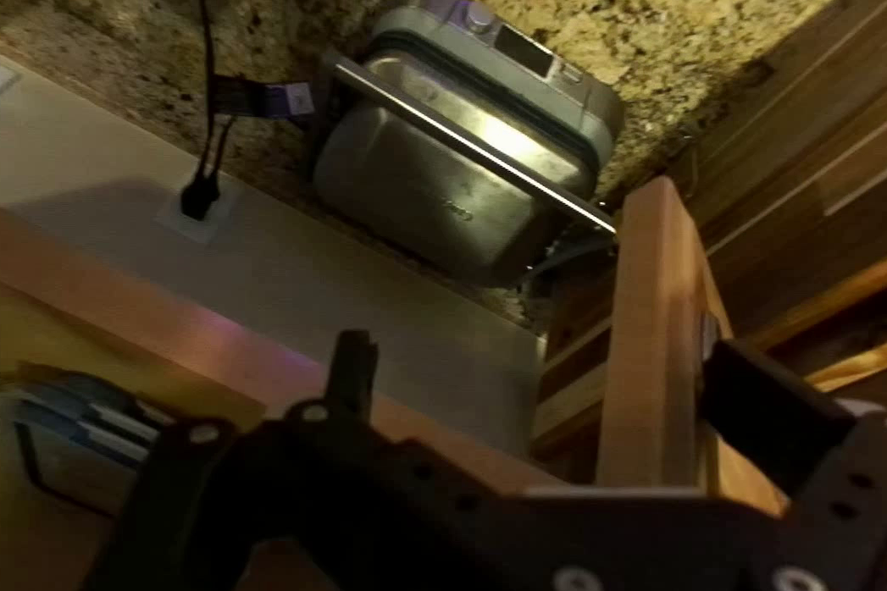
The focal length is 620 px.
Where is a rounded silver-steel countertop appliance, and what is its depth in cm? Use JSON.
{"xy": [464, 150], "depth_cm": 59.4}
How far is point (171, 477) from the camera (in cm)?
9.7
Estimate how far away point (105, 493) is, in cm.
46.1
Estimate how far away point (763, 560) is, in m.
0.073
